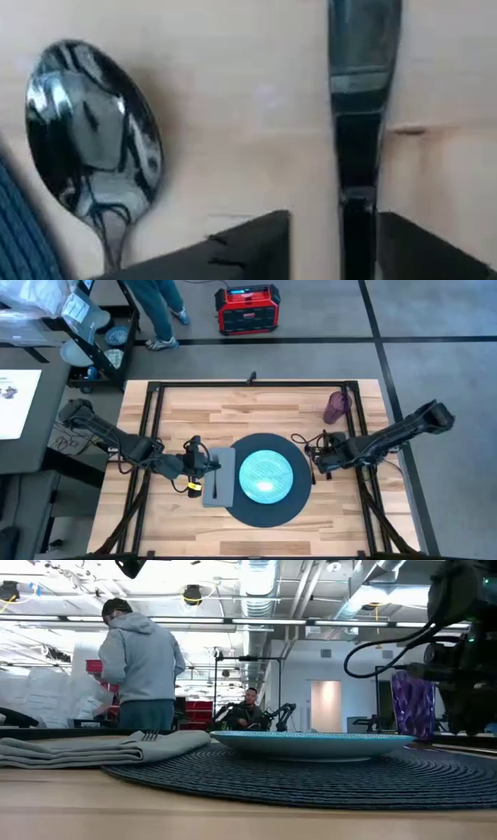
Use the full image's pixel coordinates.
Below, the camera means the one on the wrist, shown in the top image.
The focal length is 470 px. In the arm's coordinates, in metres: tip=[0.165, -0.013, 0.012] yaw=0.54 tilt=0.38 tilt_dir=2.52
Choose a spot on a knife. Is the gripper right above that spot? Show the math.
Knife: pixel (362, 69)
Where the gripper would land: (343, 224)
Gap right in the image ≈ 0.004 m
Gap up in the image ≈ 0.040 m
Image right, in the arm's axes = (cos(yaw), sin(yaw)) = (cos(0.54), sin(0.54)) = (0.858, 0.514)
Image up, in the arm's axes = (-sin(yaw), cos(yaw)) = (-0.514, 0.858)
Move = gap right * image right + gap up * image up = 0.004 * (0.858, 0.514) + 0.040 * (-0.514, 0.858) = (-0.017, 0.036) m
Goal = tip + move = (0.165, -0.013) + (-0.017, 0.036) = (0.148, 0.023) m
Distance to move = sqrt((-0.017)^2 + 0.036^2) = 0.040 m
Lined up (within 0.02 m)? 0.040 >= 0.02, so no
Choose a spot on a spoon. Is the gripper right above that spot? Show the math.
Spoon: pixel (96, 154)
Where the gripper would land: (343, 224)
Gap right in the image ≈ -0.066 m
Gap up in the image ≈ 0.018 m
Image right, in the arm's axes = (cos(yaw), sin(yaw)) = (cos(0.54), sin(0.54)) = (0.858, 0.514)
Image up, in the arm's axes = (-sin(yaw), cos(yaw)) = (-0.514, 0.858)
Move = gap right * image right + gap up * image up = -0.066 * (0.858, 0.514) + 0.018 * (-0.514, 0.858) = (-0.066, -0.018) m
Goal = tip + move = (0.165, -0.013) + (-0.066, -0.018) = (0.099, -0.031) m
Distance to move = sqrt((-0.066)^2 + (-0.018)^2) = 0.068 m
Lined up (within 0.02 m)? 0.068 >= 0.02, so no
